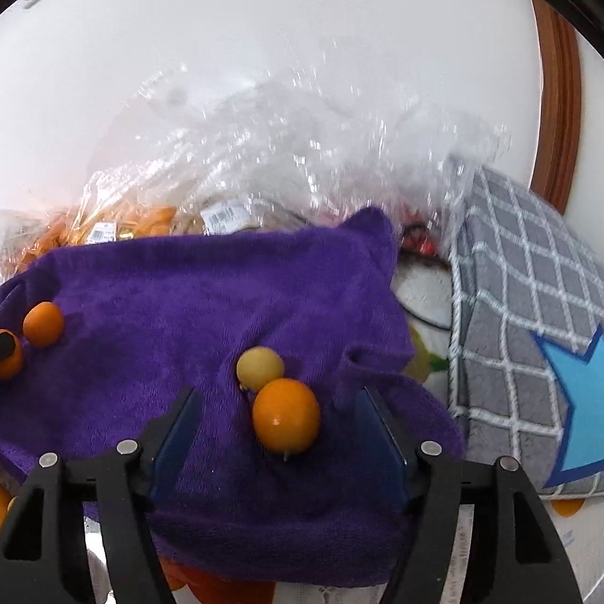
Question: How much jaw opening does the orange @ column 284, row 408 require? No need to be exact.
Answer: Approximately 3 cm

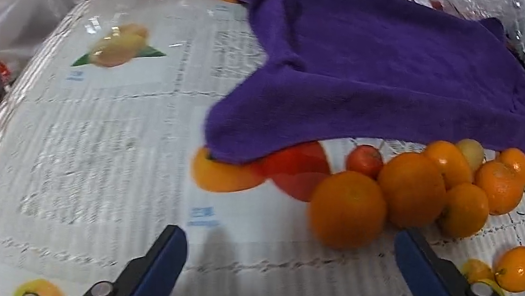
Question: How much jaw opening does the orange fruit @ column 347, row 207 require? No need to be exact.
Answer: Approximately 4 cm

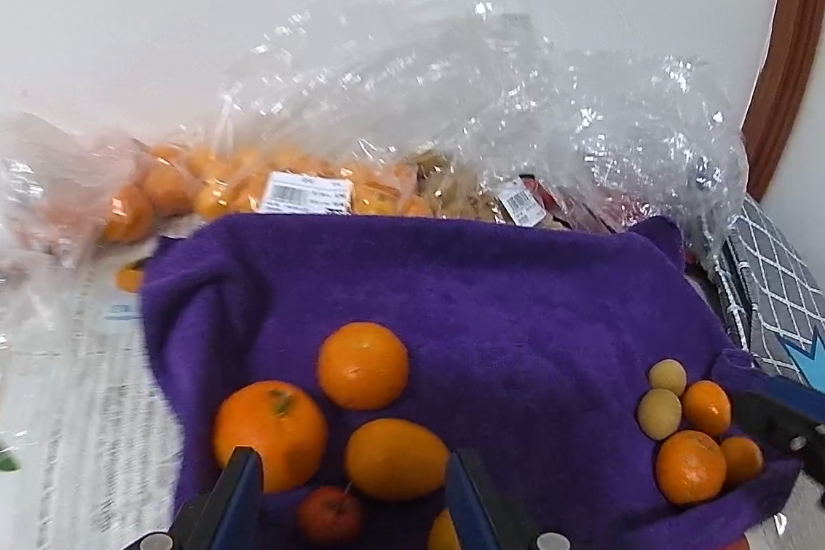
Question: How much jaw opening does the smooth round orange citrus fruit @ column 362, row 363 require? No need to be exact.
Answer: Approximately 4 cm

